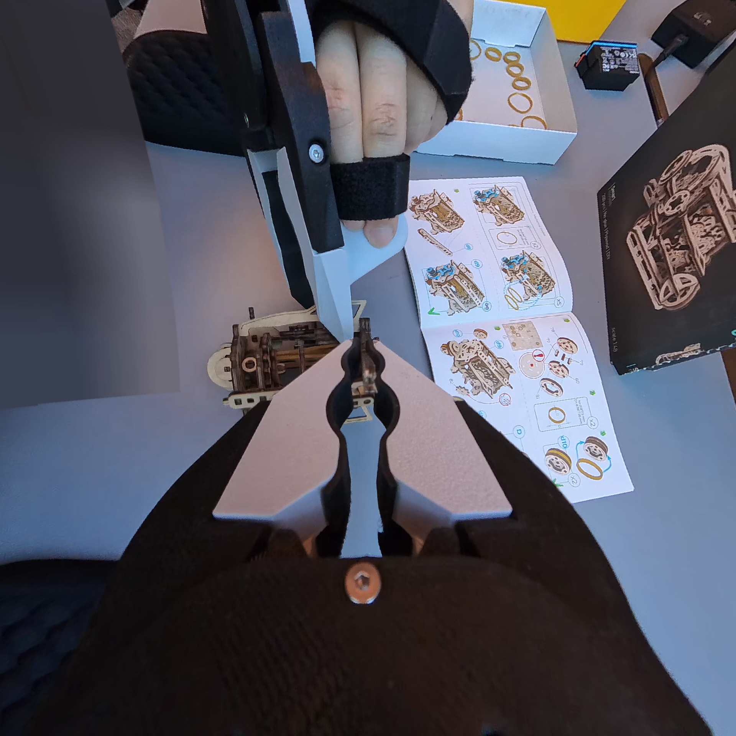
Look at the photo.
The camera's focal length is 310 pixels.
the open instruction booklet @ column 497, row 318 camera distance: 26.9cm
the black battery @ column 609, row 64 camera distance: 34.7cm
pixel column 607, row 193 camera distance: 30.5cm
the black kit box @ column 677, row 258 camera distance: 22.2cm
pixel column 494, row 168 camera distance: 31.7cm
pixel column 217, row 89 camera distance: 28.2cm
